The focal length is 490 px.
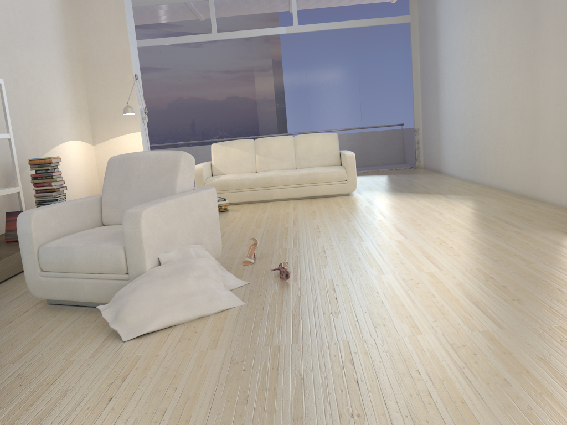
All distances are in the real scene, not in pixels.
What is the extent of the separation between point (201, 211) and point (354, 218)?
7.01ft

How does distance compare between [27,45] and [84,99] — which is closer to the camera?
[27,45]

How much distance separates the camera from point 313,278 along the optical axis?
305cm

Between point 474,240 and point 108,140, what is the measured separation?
5.38 metres

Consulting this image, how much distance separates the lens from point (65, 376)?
200 cm

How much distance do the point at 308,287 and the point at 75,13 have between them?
590 centimetres

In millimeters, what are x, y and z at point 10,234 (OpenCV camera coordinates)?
(-2380, 195, 4277)

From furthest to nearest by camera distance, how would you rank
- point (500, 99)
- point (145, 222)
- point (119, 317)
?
point (500, 99) → point (145, 222) → point (119, 317)

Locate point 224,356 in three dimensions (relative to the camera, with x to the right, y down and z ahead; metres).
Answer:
(-0.25, 0.60, 2.07)

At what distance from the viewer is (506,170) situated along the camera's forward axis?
5770 mm

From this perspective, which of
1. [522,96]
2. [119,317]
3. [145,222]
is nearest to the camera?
[119,317]

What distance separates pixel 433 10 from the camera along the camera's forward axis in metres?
8.12

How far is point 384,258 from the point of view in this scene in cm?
337

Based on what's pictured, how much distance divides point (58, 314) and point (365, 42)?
8.03 metres

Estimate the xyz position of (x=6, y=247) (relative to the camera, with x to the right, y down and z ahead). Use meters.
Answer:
(-2.28, 0.29, 4.04)

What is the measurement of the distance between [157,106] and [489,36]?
32.8 feet

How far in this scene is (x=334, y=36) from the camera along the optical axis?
30.4 ft

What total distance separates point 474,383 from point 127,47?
21.6 feet

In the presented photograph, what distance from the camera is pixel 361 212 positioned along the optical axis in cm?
521

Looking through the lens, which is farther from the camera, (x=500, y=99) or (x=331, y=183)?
(x=331, y=183)

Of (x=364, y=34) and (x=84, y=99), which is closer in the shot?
(x=84, y=99)

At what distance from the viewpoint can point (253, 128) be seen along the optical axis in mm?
15956

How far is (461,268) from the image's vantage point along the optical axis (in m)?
2.99
